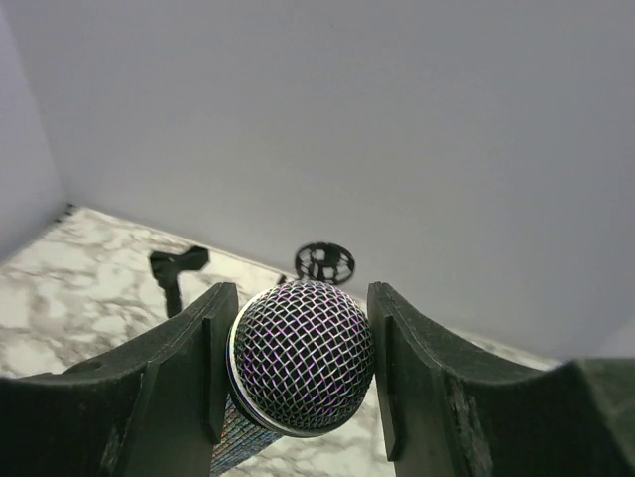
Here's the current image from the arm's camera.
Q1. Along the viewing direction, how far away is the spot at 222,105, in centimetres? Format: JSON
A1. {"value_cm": 66.8}

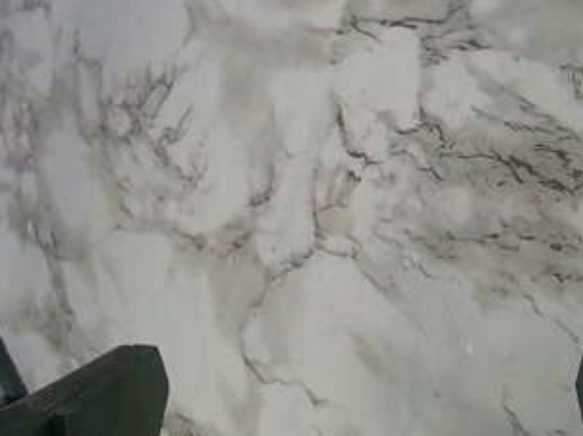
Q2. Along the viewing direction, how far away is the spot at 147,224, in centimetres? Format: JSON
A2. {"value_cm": 36.3}

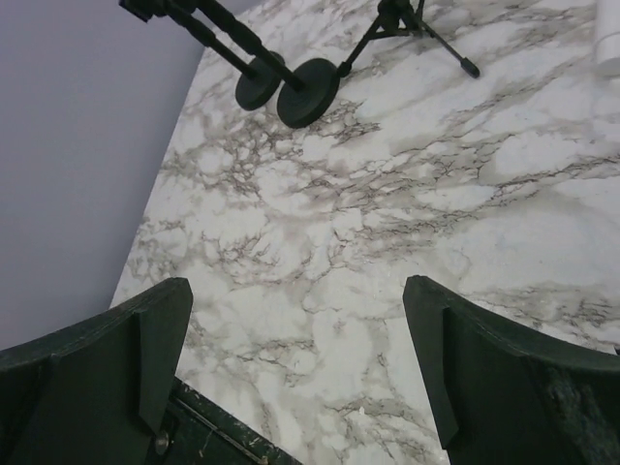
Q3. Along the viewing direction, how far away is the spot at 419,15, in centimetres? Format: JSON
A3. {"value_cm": 41.8}

